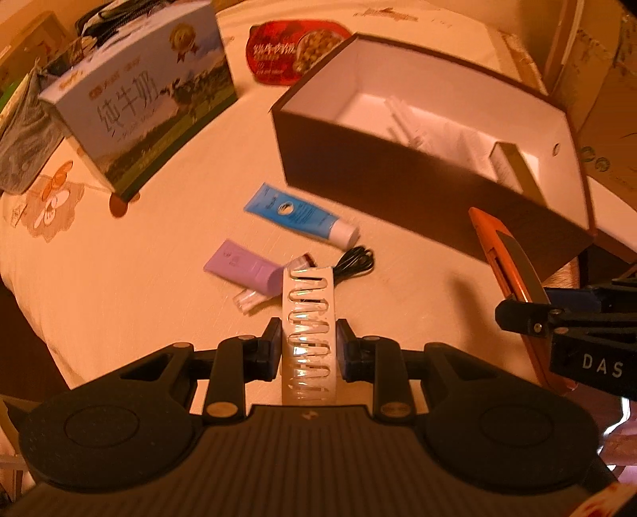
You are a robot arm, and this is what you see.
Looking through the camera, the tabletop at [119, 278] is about 325 millimeters away.
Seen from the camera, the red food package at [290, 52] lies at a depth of 435 millimeters.
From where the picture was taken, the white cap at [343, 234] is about 302 millimeters away.
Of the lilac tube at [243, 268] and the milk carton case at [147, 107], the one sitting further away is the milk carton case.
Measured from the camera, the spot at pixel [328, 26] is 387 millimeters away.
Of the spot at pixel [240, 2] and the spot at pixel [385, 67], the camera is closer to the spot at pixel [385, 67].
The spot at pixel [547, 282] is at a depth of 274 millimeters.
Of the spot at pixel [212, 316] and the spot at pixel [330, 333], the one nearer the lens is the spot at pixel [330, 333].
